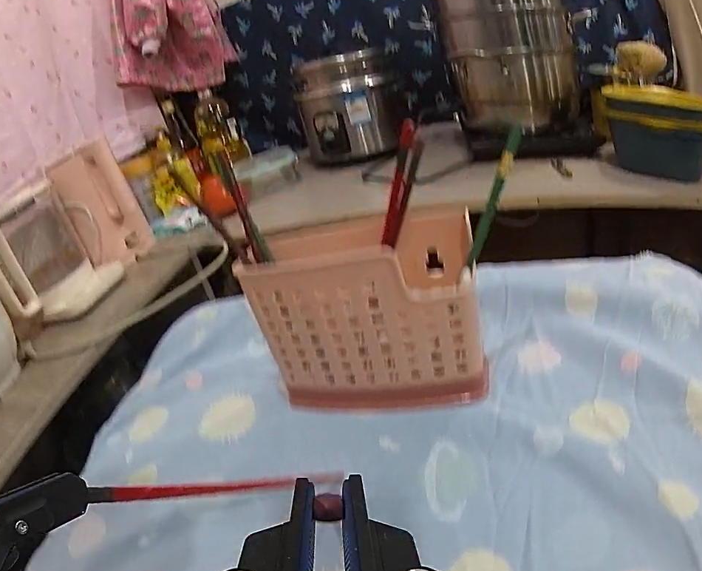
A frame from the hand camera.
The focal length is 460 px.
depth from camera for point (646, 381)
1) 319 millimetres 2) 685 millimetres
Answer:
1
Report the depth value at point (636, 242).
1) 758 millimetres 2) 1536 millimetres 3) 1079 millimetres
Answer:
1
Depth to point (375, 193), please.
1) 826 millimetres 2) 2496 millimetres 3) 1435 millimetres 4) 475 millimetres
Answer:
1
How far is point (341, 148) from where the picture was taken?
1) 996 millimetres 2) 3671 millimetres 3) 7048 millimetres 4) 1912 millimetres
Answer:
1
Give the 3D distance separating point (646, 381) and point (208, 283).
1) 1279 millimetres 2) 837 millimetres
Answer:
2
